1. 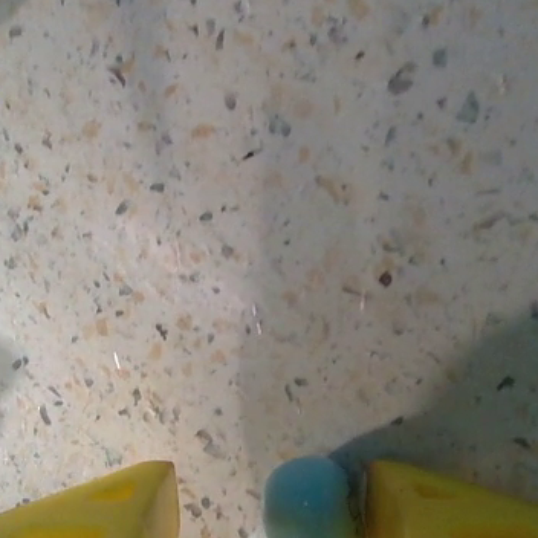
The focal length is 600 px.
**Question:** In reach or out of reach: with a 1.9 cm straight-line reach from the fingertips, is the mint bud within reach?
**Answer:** yes

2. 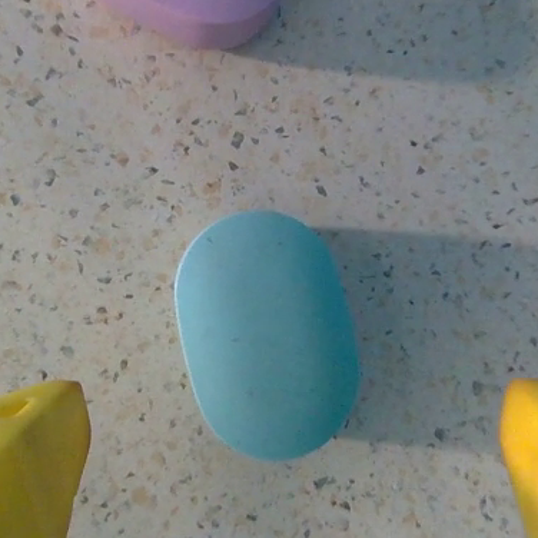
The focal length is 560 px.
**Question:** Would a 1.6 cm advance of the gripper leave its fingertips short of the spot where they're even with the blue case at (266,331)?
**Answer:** yes

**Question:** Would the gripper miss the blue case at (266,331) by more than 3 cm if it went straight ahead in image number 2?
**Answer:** no

